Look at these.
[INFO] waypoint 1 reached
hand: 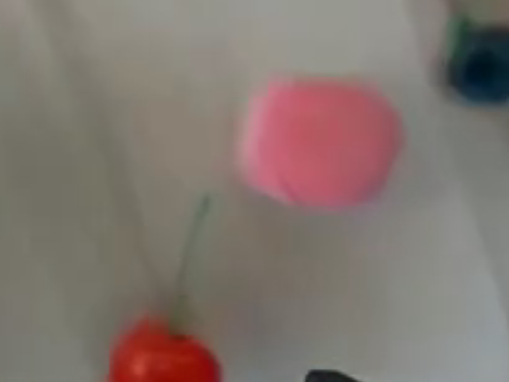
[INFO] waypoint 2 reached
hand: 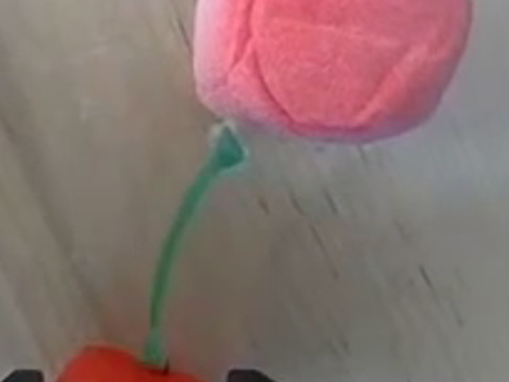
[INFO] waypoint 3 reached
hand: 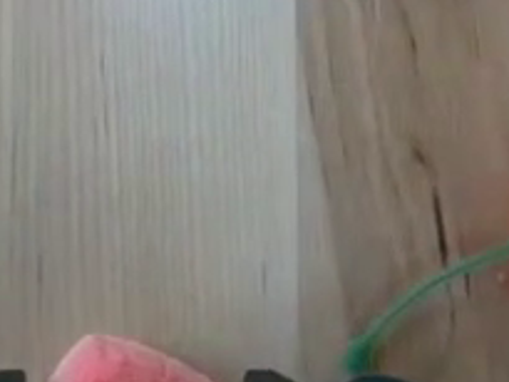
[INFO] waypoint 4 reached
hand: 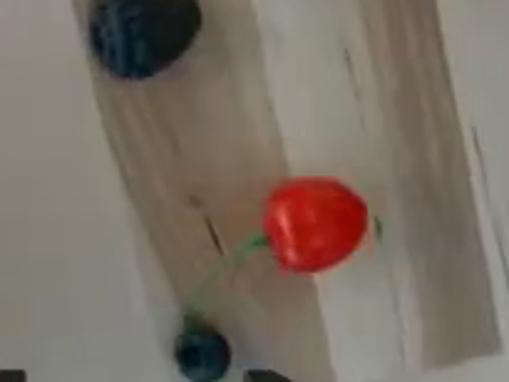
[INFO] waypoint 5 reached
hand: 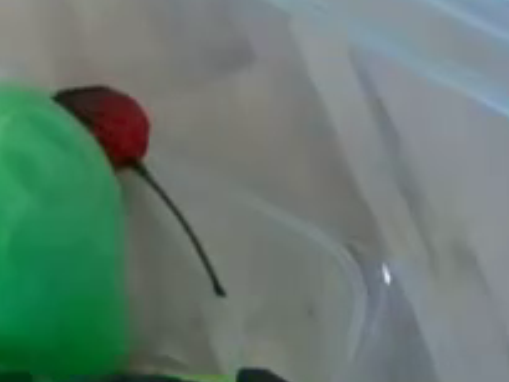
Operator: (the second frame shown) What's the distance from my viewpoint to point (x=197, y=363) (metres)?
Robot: 0.113
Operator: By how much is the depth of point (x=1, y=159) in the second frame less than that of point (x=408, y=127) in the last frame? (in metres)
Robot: 0.089
